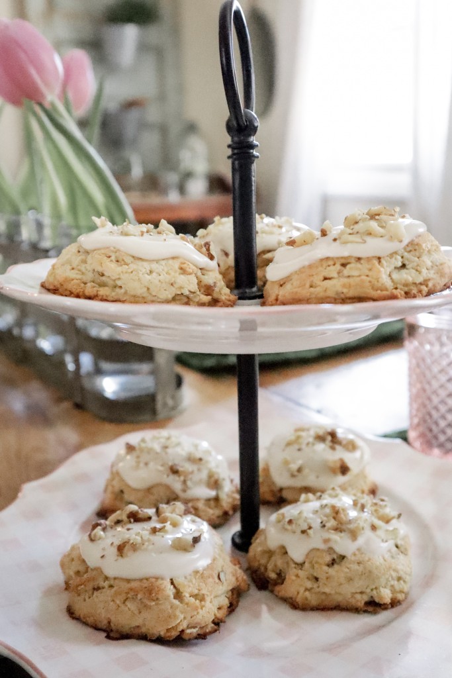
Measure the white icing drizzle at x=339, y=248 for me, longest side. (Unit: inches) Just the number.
2.6
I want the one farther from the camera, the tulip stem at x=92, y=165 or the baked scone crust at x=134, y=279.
tulip stem
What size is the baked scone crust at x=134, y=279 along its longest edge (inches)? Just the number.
3.0
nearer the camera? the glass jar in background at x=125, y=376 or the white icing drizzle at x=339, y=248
white icing drizzle
